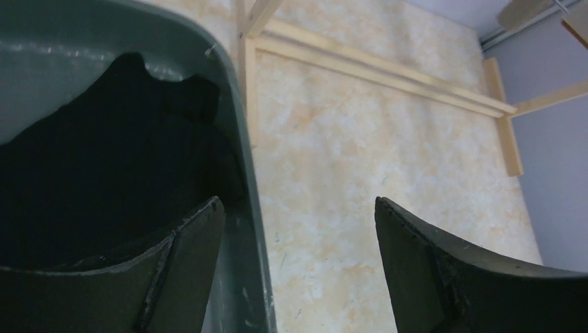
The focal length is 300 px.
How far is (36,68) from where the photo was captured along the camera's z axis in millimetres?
238

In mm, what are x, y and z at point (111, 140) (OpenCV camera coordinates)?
(-142, -20, 225)

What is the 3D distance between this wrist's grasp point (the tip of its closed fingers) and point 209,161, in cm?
13.2

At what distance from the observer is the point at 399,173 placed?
44.6 cm

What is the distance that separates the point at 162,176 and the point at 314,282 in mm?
196

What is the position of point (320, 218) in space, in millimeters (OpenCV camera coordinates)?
(25, 61, 354)

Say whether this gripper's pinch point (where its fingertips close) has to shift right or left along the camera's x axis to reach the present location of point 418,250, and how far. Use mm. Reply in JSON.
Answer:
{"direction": "right", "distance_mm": 38}

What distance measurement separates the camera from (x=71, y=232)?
8.40 inches

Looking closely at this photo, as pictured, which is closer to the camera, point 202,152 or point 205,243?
point 205,243

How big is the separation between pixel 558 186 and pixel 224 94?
2.429 ft

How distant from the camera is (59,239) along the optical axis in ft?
0.69

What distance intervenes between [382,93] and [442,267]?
1.394 feet

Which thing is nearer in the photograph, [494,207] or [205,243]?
[205,243]

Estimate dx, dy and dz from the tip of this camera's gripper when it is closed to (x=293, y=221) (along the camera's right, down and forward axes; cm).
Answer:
(-0.6, 4.2, 18.6)

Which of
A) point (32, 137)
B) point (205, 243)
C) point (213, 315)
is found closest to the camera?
point (205, 243)

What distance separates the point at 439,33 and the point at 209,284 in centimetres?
67.0

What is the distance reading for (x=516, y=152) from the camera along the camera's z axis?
2.032 ft

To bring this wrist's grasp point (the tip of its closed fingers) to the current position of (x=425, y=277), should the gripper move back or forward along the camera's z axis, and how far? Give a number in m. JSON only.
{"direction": "back", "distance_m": 0.061}

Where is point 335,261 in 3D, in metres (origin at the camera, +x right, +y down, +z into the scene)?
(0.043, 0.111, 0.352)

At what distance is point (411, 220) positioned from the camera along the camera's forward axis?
110 mm

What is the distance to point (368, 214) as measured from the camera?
1.296 feet

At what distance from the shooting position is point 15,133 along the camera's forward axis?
0.22 meters

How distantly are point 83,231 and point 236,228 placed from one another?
11.3 centimetres

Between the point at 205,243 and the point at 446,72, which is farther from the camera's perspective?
the point at 446,72

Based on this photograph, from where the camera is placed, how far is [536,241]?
63.3cm

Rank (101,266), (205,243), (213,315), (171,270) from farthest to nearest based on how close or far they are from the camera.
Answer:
(213,315), (205,243), (171,270), (101,266)

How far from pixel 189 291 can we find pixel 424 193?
431 millimetres
